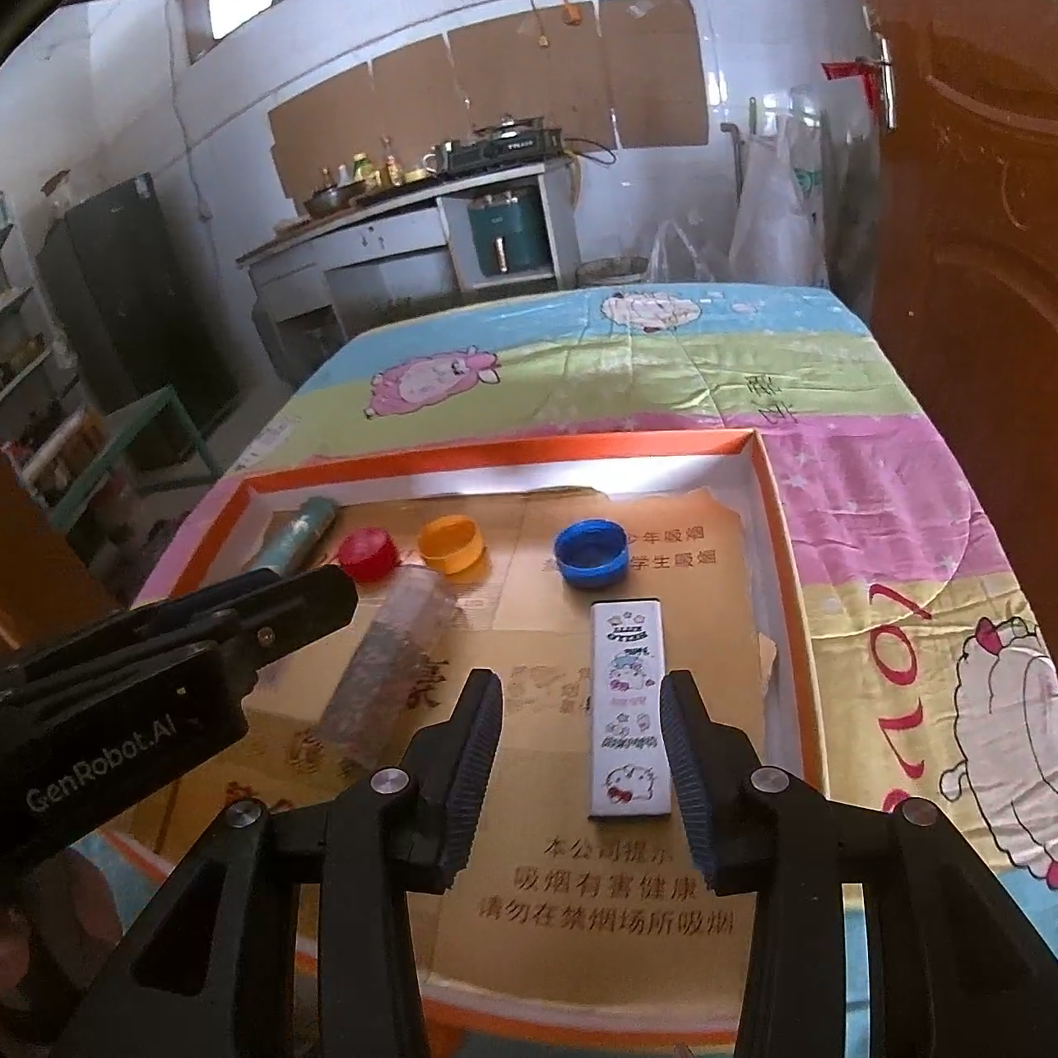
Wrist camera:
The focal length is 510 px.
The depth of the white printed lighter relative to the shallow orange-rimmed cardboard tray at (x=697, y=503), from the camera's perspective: closer.
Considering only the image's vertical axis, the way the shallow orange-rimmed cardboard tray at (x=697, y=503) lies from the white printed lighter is up.
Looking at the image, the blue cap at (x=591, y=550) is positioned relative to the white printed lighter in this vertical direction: up.
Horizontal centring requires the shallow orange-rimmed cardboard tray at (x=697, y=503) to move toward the left.
